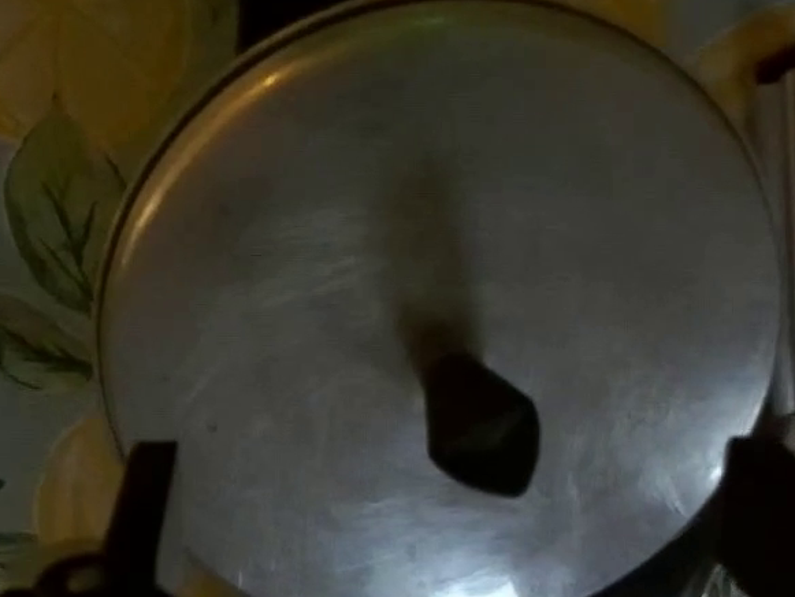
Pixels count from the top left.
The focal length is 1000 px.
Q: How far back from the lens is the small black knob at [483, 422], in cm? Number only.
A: 19.2
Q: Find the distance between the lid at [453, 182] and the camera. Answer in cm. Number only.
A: 20.4
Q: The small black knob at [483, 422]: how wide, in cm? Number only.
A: 2.2
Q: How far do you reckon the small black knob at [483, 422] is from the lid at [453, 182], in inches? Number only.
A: 1.9
